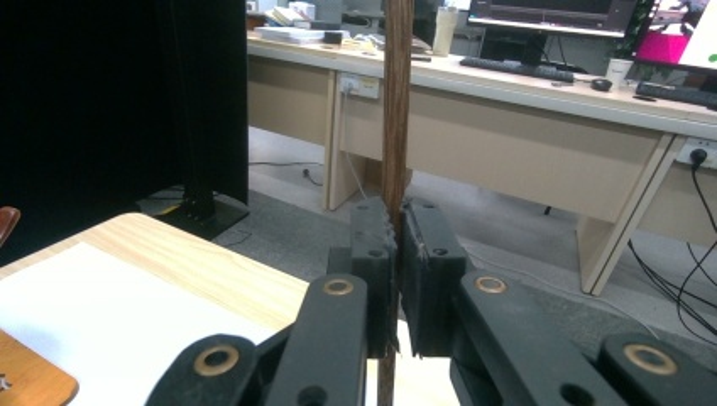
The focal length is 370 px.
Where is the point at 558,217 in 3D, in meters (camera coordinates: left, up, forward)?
(-1.112, -0.077, 2.032)

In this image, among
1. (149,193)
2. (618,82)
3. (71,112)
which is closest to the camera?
(71,112)

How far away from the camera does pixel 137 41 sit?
4.068 ft

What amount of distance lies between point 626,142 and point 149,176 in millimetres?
1743

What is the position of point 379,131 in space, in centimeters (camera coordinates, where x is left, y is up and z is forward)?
(-9.1, 30.9, 157.5)

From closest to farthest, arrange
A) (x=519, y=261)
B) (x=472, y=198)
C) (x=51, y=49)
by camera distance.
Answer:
(x=51, y=49), (x=519, y=261), (x=472, y=198)

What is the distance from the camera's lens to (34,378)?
0.948 feet

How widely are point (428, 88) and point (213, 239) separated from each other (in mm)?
1070

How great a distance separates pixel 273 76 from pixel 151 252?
1.391 metres

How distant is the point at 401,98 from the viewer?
3.04 inches

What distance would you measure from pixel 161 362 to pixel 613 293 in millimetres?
1703

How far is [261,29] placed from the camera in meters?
1.700

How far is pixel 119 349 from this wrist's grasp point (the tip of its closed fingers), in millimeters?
326

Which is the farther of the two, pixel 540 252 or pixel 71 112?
pixel 540 252

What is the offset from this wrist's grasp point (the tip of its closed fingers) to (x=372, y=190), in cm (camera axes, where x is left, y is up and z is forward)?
(-7.2, 8.1, 196.5)

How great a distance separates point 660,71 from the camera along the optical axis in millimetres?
1421

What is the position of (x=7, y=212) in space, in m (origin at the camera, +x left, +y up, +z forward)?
(0.279, -0.007, 0.290)

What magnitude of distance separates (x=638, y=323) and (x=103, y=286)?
1.660m

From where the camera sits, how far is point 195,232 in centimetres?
154.6

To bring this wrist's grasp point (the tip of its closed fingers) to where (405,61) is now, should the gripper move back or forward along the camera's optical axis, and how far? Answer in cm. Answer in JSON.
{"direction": "back", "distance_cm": 3.6}

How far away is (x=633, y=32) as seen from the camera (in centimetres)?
140.9

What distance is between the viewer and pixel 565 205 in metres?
1.392

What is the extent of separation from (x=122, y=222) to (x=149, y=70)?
3.331 feet

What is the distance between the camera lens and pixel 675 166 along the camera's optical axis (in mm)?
1173

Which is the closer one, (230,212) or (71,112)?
(71,112)

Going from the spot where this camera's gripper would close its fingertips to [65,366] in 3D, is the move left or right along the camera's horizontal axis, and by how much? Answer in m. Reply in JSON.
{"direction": "left", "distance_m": 0.252}

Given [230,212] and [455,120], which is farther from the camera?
[230,212]
